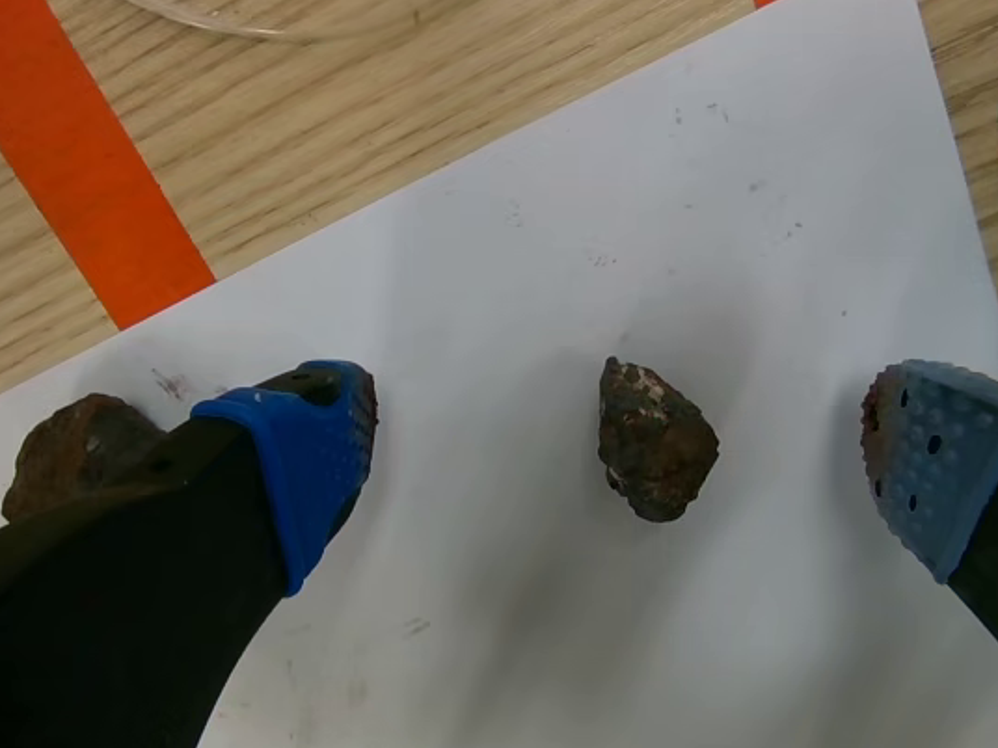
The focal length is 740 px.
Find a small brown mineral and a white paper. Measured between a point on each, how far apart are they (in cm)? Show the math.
Small brown mineral: at (660, 436), depth ≈ 11.1 cm
White paper: at (738, 209), depth ≈ 11.8 cm
Difference in the image plane ≈ 3.9 cm
Depth difference = 11.8 - 11.1 = 0.7 cm
Total distance = sqrt(difference in the image plane^2 + depth difference^2) = sqrt(3.9^2 + 0.7^2) = 4.0 cm
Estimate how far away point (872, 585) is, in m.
0.139
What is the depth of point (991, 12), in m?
0.109
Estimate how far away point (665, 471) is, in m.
0.112
